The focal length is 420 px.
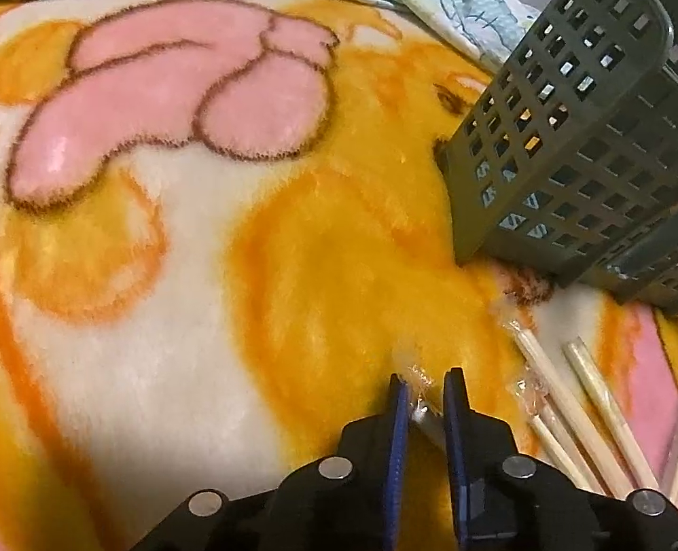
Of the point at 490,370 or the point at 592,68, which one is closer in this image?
the point at 592,68

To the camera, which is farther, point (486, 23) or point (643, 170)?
point (486, 23)

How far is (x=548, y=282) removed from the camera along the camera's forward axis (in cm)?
17.1

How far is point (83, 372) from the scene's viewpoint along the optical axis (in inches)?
3.74

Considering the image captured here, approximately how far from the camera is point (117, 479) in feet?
0.28

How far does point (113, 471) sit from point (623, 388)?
0.20 m

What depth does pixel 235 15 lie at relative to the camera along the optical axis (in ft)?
0.66

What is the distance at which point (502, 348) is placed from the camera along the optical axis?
143mm

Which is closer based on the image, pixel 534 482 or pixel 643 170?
pixel 534 482

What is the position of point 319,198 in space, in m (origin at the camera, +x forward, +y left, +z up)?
(0.151, 0.007, 0.028)

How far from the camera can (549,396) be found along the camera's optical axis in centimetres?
13.7

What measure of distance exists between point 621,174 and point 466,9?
0.782 ft

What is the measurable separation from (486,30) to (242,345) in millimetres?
291

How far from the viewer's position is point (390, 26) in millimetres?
252

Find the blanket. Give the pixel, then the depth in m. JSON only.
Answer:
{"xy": [135, 279], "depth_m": 0.113}

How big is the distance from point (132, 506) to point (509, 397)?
0.12 meters

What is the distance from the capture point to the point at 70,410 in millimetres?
89

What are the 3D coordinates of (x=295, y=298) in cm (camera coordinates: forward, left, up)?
(12.7, 1.3, -0.7)
